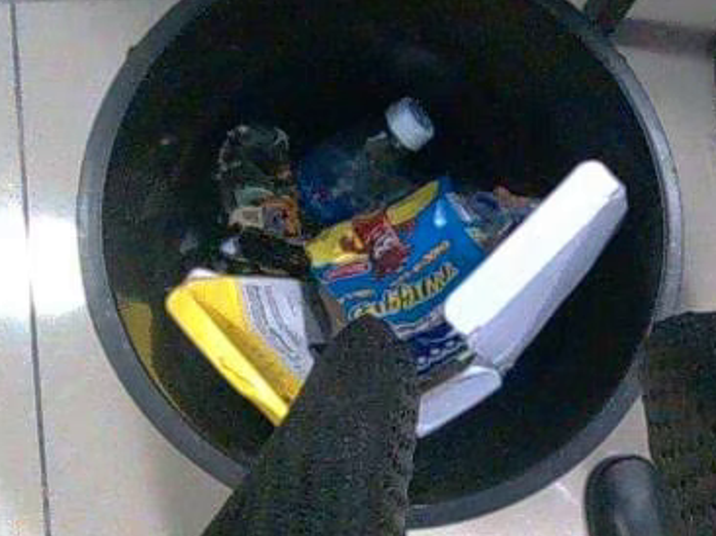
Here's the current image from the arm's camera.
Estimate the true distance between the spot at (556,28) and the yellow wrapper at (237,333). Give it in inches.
8.6 inches.
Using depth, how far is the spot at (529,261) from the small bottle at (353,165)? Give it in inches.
7.6 inches.
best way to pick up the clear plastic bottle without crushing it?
Grip lightly around the cap
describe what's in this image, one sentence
A round black bin on a pale tiled floor, seen from above, holds a plastic bottle, a blue snack packet and other yellow and white packaging, with dark textured gripper fingers at the bottom and right.
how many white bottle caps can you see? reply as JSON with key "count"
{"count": 1}
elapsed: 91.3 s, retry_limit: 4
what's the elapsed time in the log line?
91.3 s
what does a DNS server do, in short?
Translates domain names to IP addresses
